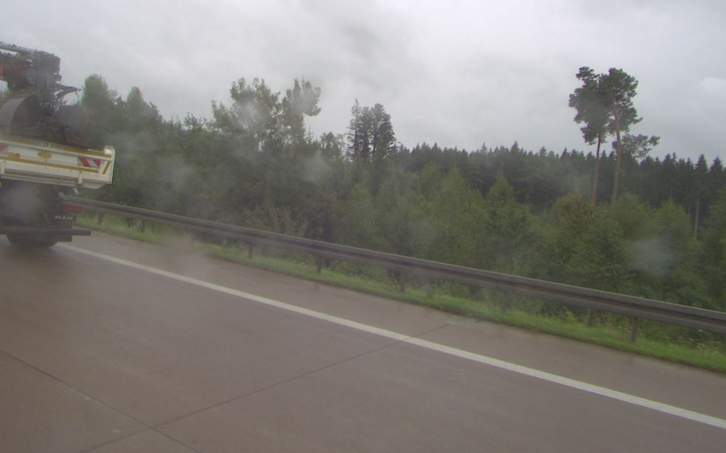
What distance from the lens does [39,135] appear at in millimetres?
6938

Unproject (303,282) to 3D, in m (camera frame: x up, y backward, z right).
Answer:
(-1.06, -10.30, -1.19)

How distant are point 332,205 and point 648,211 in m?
20.6

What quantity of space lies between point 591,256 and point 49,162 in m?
26.5

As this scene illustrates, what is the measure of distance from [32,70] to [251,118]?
83.8 feet

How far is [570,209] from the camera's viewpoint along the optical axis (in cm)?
3469

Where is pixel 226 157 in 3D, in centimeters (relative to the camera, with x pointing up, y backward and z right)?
(427, -3302, -883)

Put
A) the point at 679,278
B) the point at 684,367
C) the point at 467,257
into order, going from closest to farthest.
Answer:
the point at 684,367 < the point at 467,257 < the point at 679,278

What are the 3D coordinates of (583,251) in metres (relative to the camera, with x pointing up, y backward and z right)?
(-1.24, -28.35, 11.40)

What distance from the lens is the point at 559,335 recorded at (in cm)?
865

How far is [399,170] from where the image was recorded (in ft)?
263

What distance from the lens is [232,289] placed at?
325 inches

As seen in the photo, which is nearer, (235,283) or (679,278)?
(235,283)

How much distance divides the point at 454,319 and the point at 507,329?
34.8 inches

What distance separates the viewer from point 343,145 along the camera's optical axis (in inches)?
1325

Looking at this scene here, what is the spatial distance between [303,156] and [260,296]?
24017 mm

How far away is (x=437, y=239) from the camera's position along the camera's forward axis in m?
31.3

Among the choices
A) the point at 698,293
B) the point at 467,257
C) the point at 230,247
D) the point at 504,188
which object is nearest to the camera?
the point at 230,247

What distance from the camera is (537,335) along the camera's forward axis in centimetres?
883

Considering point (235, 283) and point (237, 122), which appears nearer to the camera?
point (235, 283)

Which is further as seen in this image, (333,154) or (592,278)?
(333,154)

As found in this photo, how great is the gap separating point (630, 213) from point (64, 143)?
37062mm

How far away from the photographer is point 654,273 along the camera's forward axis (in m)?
36.3
